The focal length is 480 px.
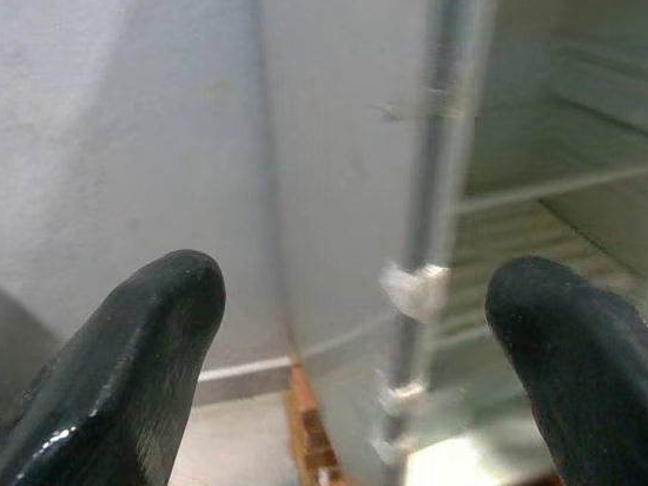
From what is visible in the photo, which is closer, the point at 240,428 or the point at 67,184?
the point at 67,184

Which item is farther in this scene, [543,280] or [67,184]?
[67,184]

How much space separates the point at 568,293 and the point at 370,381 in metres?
0.377

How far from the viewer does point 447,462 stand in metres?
0.625

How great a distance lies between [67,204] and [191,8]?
0.323 metres

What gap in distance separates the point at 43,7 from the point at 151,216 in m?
0.294

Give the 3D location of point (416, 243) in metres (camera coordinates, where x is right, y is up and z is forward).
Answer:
(0.059, -0.001, 0.305)

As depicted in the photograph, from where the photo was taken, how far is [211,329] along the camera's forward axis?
0.098m

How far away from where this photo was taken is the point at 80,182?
67.0 cm

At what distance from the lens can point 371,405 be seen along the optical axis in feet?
1.466

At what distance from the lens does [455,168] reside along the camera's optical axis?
0.282 m

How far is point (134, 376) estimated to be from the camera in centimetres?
6.2

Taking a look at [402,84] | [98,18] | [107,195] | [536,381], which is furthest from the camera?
[107,195]

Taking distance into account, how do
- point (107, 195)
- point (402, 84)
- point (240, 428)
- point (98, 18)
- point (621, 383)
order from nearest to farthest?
point (621, 383)
point (402, 84)
point (98, 18)
point (107, 195)
point (240, 428)

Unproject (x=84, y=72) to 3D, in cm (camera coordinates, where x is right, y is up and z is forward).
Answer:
(-29.3, 20.8, 59.1)

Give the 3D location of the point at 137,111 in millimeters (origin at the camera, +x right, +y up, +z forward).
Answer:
(-244, 172, 632)

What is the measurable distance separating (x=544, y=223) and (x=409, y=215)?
43.7 cm

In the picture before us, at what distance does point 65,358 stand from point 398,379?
1.150 feet

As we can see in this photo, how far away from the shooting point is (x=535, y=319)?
0.083 metres

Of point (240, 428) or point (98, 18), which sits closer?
point (98, 18)

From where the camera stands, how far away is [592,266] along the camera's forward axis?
58.3 centimetres

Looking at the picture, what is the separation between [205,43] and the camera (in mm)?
602

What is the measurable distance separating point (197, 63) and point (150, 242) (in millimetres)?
286
